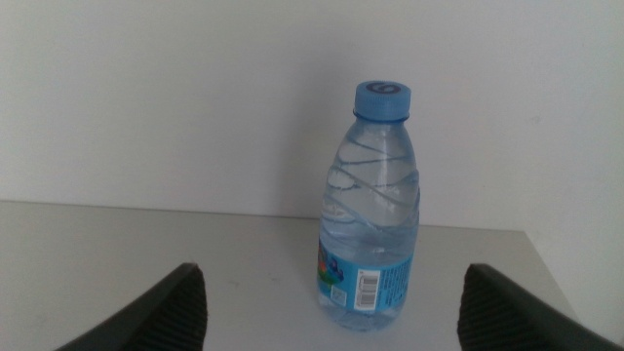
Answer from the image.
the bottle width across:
63 mm.
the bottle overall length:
171 mm.
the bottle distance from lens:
274 mm.
